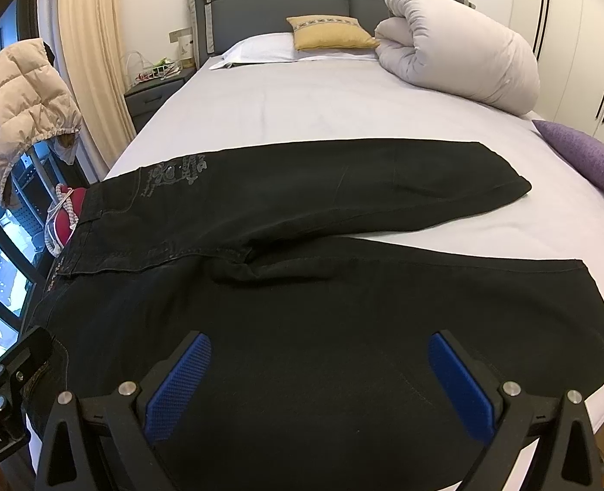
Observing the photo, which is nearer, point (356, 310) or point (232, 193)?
point (356, 310)

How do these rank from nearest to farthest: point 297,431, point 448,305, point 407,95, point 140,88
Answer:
point 297,431 → point 448,305 → point 407,95 → point 140,88

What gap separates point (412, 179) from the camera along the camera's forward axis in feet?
1.083

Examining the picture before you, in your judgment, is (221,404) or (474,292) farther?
(474,292)

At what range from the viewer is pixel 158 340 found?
19.2 centimetres

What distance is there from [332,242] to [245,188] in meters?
0.139

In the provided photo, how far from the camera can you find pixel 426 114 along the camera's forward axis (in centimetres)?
55.0

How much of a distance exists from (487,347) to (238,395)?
0.712ft

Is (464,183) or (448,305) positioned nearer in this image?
(448,305)

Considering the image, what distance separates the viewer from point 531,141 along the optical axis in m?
0.527

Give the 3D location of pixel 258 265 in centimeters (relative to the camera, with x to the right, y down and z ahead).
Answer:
(-4.2, 1.9, 24.8)

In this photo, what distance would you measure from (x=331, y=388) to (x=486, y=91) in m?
1.121

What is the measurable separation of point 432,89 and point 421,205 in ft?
2.587

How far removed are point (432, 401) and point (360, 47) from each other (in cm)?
145.5

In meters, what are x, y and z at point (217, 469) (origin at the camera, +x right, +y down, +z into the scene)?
(-0.063, 0.156, 0.129)

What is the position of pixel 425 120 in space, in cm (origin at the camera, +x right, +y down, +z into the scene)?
(28.3, -29.7, 52.1)

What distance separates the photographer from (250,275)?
0.238 metres

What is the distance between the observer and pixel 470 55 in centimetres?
61.5

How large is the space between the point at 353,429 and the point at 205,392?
11.3 centimetres

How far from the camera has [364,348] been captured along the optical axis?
0.195 metres

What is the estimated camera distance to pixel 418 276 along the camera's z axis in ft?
0.779

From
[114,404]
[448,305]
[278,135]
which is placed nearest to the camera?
[114,404]

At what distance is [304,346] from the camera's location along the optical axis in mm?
197
